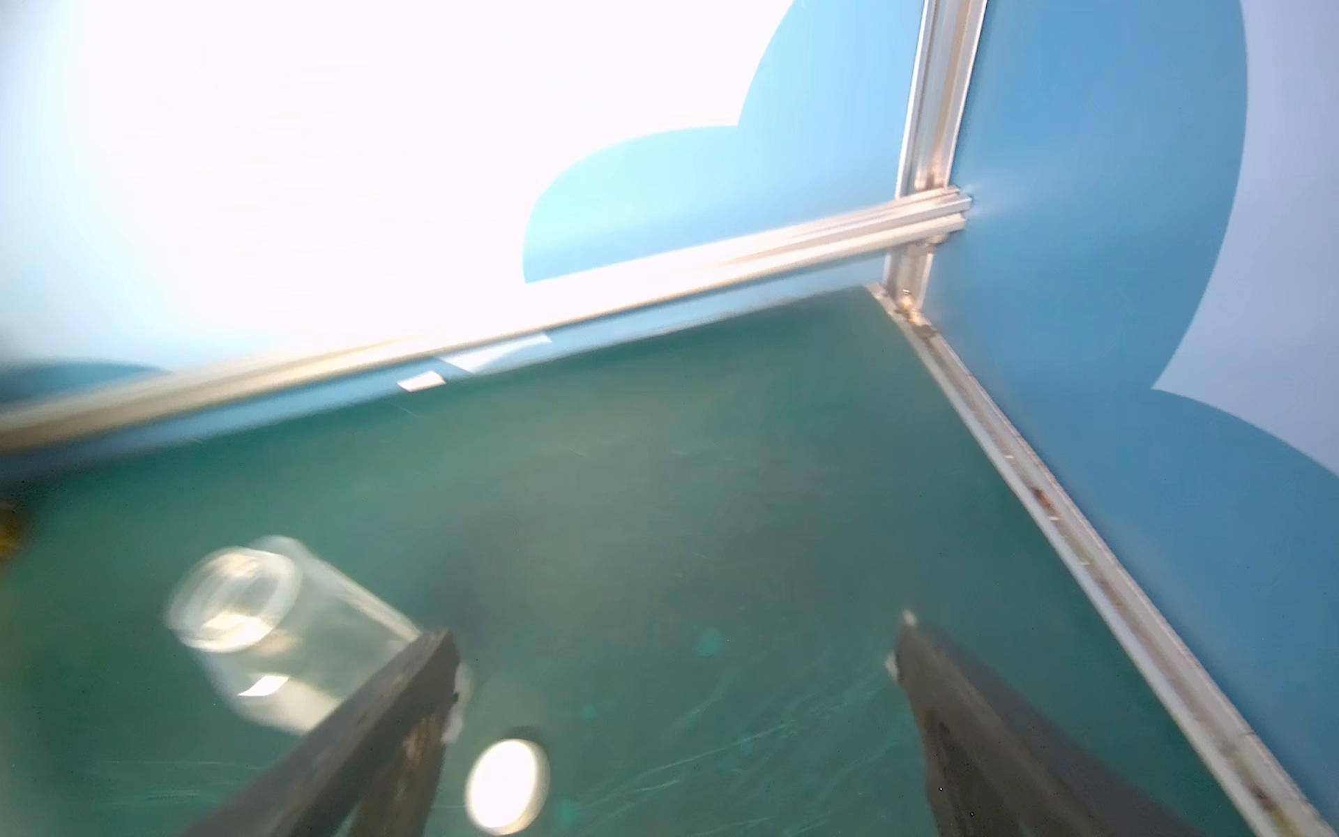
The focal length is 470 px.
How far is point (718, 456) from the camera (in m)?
0.42
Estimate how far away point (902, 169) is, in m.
0.43
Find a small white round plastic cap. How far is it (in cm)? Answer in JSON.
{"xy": [509, 774], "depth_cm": 28.0}
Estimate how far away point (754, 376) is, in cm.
47.9
